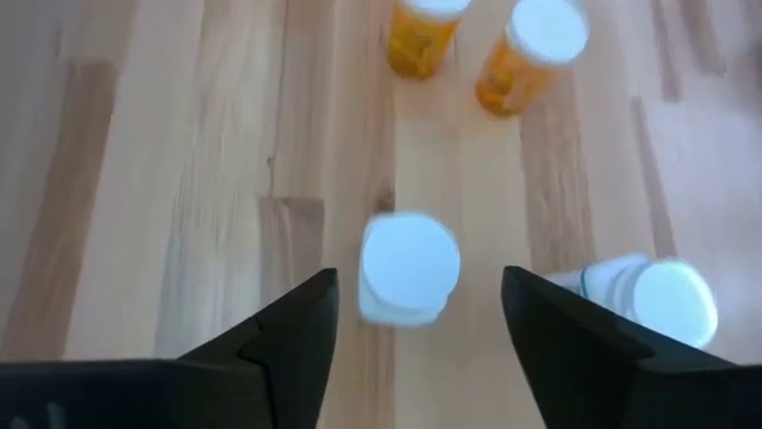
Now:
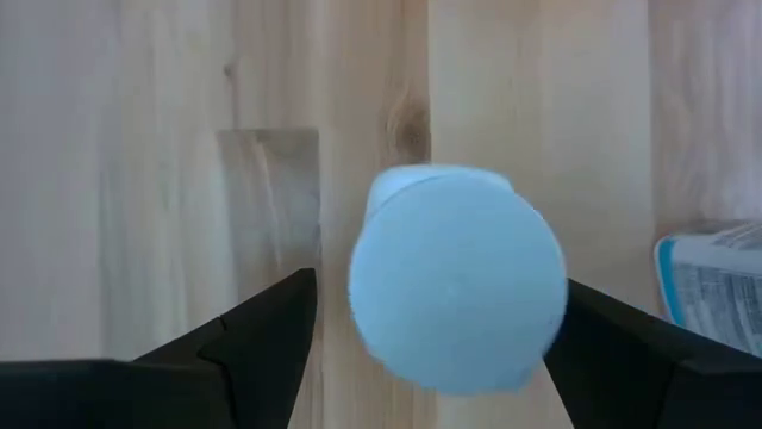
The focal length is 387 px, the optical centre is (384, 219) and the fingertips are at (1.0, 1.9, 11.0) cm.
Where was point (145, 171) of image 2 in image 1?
[204, 221]
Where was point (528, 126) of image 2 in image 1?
[455, 205]
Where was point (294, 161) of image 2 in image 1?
[307, 219]
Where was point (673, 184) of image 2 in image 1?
[540, 244]
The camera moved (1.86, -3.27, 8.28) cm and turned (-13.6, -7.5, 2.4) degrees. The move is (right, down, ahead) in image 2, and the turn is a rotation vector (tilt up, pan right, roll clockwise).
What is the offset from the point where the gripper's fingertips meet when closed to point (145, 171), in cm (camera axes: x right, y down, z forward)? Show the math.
Same point in image 1: (204, 221)
Lens distortion: small
With the camera's turn undone = (204, 221) rotated by (13.6, 7.5, -2.4) degrees = (257, 136)
Disparity in x = 257 - 145 = 112 px
Pixels from centre = 257 - 384 = -127 px
Depth = (focal length × move right - pixels from centre × move ahead) / disparity = (387 × 1.86 - (-127) × 8.28) / 112 = (719.82 - (-1051.56)) / 112 = 1771.38 / 112 = 15.8 cm
Right of the camera = (x - centre x) × depth / focal length = (145 - 384) × 15.8 / 387 = -9.8 cm
Down from the camera = (y - centre y) × depth / focal length = (171 - 219) × 15.8 / 387 = -2.0 cm
Offset = (right, down, depth) - fingertips = (-9.8, -2.0, 15.8) - (1.0, 1.9, 11.0) = (-10.8, -3.9, 4.8) cm
Between the fingers? no
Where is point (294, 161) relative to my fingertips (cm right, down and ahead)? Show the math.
Same point in image 1: (307, 219)
Lens distortion: small
With the camera's turn undone = (307, 219) rotated by (13.6, 7.5, -2.4) degrees = (356, 128)
Disparity in x = 356 - 294 = 62 px
Pixels from centre = 356 - 384 = -28 px
Depth = (focal length × move right - pixels from centre × move ahead) / disparity = (387 × 1.86 - (-28) × 8.28) / 62 = (719.82 - (-231.84)) / 62 = 951.66 / 62 = 15.3 cm
Right of the camera = (x - centre x) × depth / focal length = (294 - 384) × 15.3 / 387 = -3.6 cm
Down from the camera = (y - centre y) × depth / focal length = (161 - 219) × 15.3 / 387 = -2.3 cm
Offset = (right, down, depth) - fingertips = (-3.6, -2.3, 15.3) - (1.0, 1.9, 11.0) = (-4.6, -4.2, 4.3) cm
Between the fingers? no
